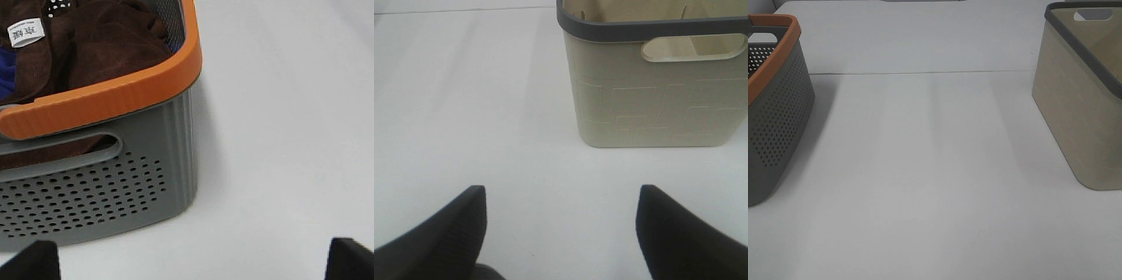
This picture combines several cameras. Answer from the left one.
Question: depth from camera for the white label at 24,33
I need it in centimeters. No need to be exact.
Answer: 41 cm

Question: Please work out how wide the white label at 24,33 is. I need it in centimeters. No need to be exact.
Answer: 3 cm

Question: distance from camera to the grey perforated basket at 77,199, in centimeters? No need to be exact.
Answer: 35 cm

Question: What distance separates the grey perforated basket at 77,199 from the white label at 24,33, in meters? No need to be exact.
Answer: 0.19 m

